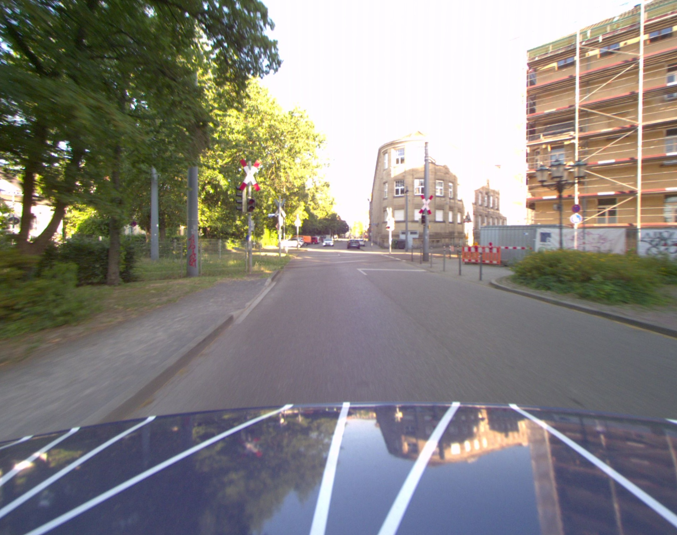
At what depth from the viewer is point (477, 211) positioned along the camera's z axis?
184 ft

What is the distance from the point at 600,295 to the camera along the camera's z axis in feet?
23.9

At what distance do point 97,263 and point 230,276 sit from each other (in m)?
4.13

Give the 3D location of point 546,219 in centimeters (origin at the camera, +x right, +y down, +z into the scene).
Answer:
(1543, -362, 2333)

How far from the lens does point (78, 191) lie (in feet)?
16.4

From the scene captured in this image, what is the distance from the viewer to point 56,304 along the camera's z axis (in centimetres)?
521

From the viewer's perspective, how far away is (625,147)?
65.3ft

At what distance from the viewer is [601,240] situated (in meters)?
13.5

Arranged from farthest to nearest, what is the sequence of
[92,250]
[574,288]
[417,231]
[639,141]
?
[417,231] > [639,141] > [92,250] > [574,288]

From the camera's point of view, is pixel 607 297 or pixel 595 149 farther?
pixel 595 149

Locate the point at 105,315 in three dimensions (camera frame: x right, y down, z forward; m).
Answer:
(-4.27, 0.84, 6.19)

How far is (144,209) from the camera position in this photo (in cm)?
2216

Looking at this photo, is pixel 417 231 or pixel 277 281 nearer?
pixel 277 281

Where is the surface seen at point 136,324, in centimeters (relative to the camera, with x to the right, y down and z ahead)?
(-357, 98, 597)

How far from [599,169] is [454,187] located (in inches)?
1114

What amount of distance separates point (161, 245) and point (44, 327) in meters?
15.2

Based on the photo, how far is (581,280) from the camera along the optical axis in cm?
786

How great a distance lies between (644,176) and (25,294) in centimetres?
2857

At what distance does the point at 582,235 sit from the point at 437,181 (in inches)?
1334

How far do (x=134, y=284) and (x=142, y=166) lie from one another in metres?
3.87

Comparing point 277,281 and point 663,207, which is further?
point 663,207

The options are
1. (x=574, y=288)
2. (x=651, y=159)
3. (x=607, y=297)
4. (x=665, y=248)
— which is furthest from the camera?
(x=651, y=159)

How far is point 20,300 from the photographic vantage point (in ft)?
15.3
